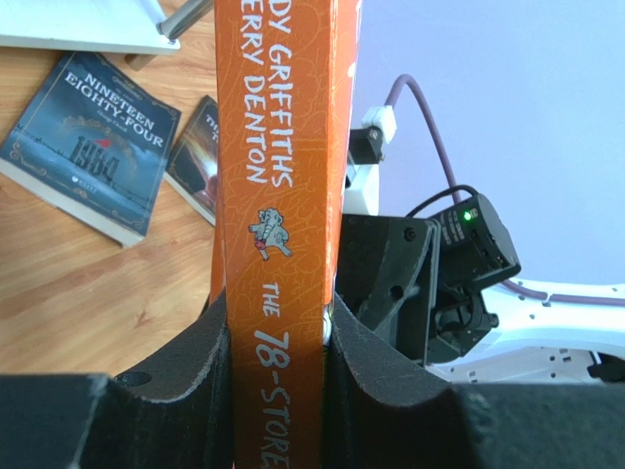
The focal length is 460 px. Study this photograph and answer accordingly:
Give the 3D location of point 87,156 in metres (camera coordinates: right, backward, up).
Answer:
(-0.221, -0.433, 0.076)

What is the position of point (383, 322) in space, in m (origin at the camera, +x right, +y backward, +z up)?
(0.035, -0.233, -0.044)

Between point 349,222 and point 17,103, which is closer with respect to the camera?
point 349,222

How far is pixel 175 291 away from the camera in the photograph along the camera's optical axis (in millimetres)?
497

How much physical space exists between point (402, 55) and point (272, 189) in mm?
788

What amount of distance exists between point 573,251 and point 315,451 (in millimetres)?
803

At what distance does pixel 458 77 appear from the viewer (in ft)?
2.56

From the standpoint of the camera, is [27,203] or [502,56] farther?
[502,56]

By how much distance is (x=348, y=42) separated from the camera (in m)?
0.10

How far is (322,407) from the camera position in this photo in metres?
0.11

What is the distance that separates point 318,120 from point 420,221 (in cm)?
16.9

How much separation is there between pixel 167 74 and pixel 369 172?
1.546 feet

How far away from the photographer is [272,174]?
93mm

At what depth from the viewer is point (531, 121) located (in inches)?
29.92

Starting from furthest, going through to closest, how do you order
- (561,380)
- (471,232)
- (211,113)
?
1. (211,113)
2. (561,380)
3. (471,232)

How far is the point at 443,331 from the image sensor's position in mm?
369

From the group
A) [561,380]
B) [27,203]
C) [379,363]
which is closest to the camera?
[379,363]

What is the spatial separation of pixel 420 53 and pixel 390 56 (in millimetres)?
50

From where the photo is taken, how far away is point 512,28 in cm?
74.0

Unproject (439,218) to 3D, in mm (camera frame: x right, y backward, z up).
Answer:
(90, -333, 11)

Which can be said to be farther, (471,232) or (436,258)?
(471,232)

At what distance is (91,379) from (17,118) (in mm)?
468

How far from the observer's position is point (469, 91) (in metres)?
0.78
